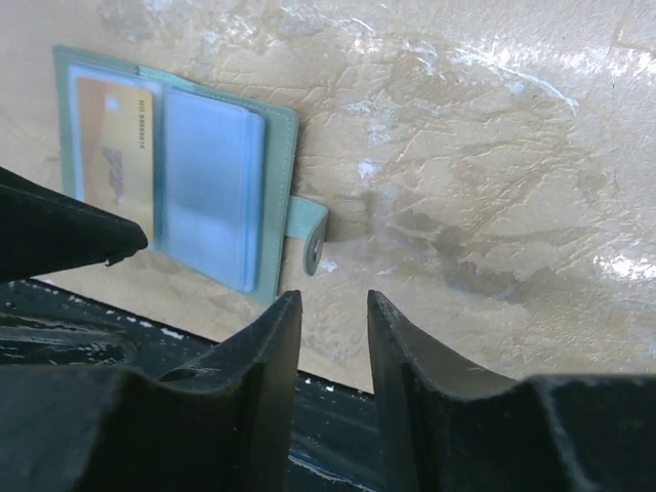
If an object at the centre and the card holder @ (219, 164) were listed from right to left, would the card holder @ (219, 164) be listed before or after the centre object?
After
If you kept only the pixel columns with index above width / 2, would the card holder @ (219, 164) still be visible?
No
